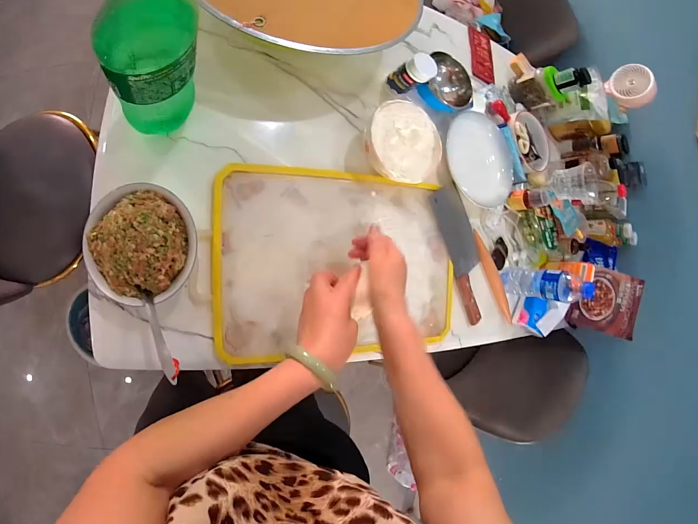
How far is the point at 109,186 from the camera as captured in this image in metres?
0.391

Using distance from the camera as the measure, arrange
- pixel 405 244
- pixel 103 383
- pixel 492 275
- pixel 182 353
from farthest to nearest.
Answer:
pixel 103 383, pixel 492 275, pixel 405 244, pixel 182 353

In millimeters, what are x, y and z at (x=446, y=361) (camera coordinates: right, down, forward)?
(332, 328, 1073)

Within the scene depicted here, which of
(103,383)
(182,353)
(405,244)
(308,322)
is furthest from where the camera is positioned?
(103,383)

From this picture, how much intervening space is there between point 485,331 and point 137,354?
690mm

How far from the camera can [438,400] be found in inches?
12.71

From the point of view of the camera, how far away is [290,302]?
0.509 m

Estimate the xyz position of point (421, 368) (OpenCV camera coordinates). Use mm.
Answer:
(80, 114, 349)

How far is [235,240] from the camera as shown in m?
0.467

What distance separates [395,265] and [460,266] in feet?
0.908

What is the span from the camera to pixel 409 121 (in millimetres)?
516

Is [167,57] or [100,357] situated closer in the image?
[167,57]

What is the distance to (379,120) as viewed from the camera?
49.7cm

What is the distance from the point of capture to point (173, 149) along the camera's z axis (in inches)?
16.80

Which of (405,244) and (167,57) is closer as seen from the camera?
(167,57)

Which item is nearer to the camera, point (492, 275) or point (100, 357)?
point (100, 357)

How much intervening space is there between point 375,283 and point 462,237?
31.7 cm

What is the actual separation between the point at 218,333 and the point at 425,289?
1.215 ft

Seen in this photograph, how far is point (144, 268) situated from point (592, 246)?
41.32 inches

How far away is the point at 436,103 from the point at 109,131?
22.30 inches

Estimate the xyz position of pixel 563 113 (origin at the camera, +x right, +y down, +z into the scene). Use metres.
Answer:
(0.585, -0.396, 0.714)

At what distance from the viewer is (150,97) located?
27.4cm

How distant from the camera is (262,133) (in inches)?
19.06
